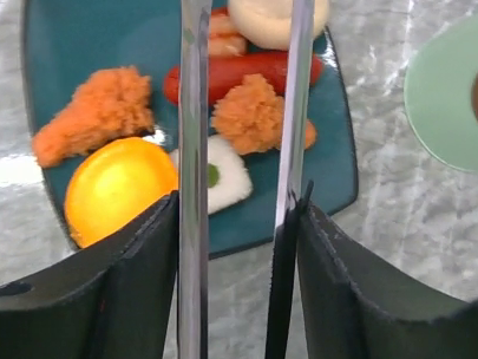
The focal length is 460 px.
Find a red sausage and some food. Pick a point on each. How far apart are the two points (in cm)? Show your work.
Red sausage: pixel (226, 71), depth ≈ 25.8 cm
Food: pixel (131, 173), depth ≈ 24.1 cm
Gap across the image ≈ 7.4 cm
Depth gap = 25.8 − 24.1 = 1.7 cm
Distance = √(gap across the image² + depth gap²) = √(7.4² + 1.7²) = 7.6 cm
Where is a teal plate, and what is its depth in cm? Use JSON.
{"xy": [107, 13], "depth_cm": 27.2}
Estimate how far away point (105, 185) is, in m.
0.240
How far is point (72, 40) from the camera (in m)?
0.265
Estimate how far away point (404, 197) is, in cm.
31.9
